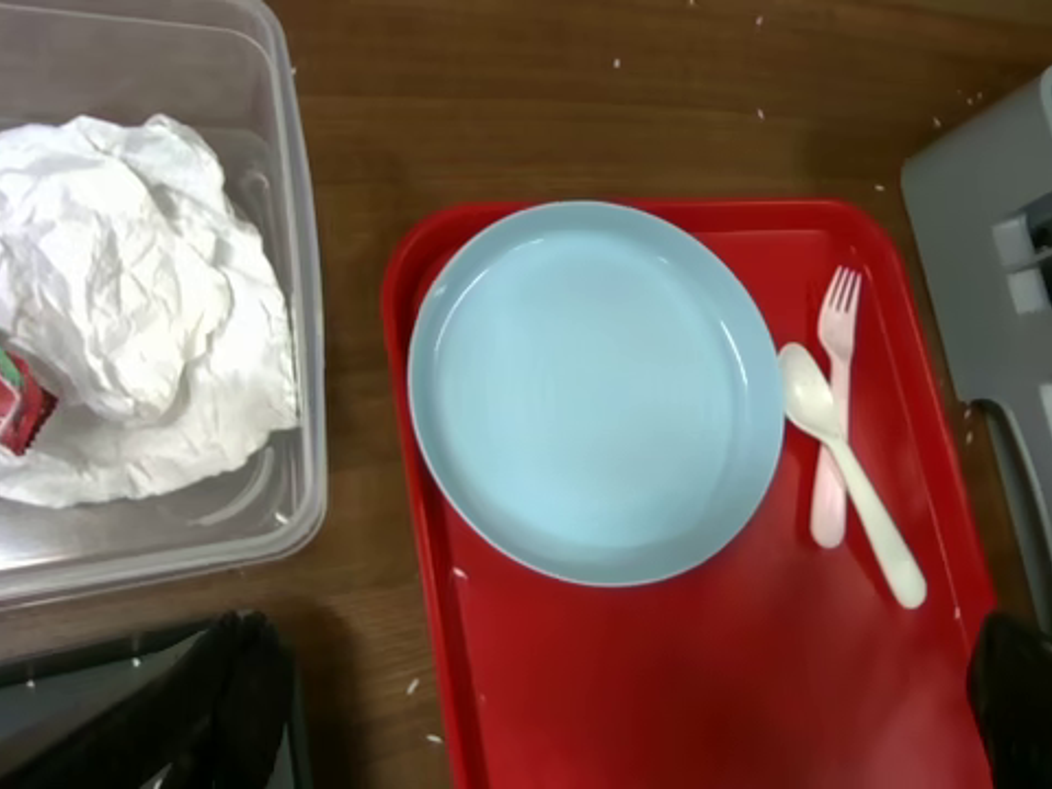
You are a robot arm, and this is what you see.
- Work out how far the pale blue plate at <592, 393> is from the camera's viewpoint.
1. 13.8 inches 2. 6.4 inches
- 1
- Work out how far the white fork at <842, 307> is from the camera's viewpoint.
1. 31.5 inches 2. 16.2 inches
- 2
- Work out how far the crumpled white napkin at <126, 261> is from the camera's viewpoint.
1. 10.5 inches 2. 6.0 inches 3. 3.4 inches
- 1
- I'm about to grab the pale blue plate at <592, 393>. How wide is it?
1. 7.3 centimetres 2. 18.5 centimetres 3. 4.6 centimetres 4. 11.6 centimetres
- 2
